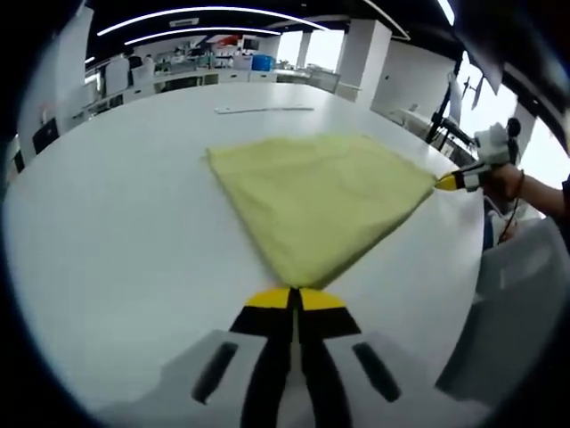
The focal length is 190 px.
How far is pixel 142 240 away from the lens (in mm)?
131

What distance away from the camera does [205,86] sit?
724 millimetres

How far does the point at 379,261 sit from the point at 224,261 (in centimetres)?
13.8

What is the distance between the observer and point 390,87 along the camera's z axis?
12.422 ft

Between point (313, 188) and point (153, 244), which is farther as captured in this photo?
point (313, 188)

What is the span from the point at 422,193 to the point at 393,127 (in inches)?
19.80

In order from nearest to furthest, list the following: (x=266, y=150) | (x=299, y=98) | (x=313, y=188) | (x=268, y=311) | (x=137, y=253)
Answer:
(x=268, y=311) < (x=137, y=253) < (x=313, y=188) < (x=266, y=150) < (x=299, y=98)

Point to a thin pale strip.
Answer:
(263, 109)

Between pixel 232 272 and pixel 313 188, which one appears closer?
pixel 232 272

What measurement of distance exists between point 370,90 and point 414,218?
4.837m

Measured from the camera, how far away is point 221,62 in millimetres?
4201

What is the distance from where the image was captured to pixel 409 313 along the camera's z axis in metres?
0.122

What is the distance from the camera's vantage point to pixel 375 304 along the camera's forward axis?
0.128 meters

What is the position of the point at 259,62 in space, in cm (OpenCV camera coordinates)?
(-47.6, -212.3, 207.3)

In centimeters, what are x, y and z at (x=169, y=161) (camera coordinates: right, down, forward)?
(-17.5, -6.9, 22.1)

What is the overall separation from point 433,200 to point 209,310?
0.355 m

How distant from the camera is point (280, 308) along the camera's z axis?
89mm

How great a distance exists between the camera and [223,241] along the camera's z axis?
0.151 m
